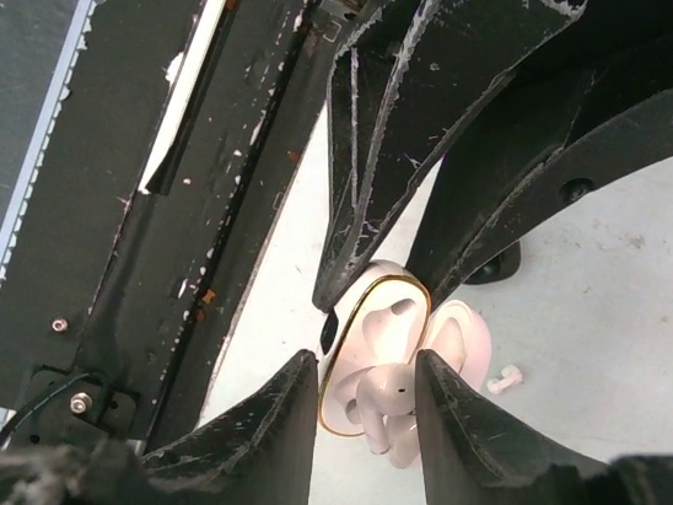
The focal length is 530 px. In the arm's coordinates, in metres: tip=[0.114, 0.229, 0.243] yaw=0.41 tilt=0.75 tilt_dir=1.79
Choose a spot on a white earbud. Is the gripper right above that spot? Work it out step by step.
White earbud: at (386, 398)
Where the gripper would land: (362, 355)
Offset right in the picture ~ 0.007 m
Offset up in the picture ~ -0.013 m
Picture right, in the arm's axes = (cos(yaw), sin(yaw)) = (cos(0.41), sin(0.41)) = (0.917, 0.399)
Picture up, in the arm's axes = (-sin(yaw), cos(yaw)) = (-0.399, 0.917)
Move = offset right * picture right + offset up * picture up = 0.007 * (0.917, 0.399) + (-0.013) * (-0.399, 0.917) = (0.012, -0.009) m
Target = tip + move = (0.114, 0.229) + (0.012, -0.009) = (0.126, 0.220) m
Length of the move = sqrt(0.012**2 + (-0.009)**2) = 0.015 m
Lined up (within 0.02 m)? 0.015 < 0.02, so yes
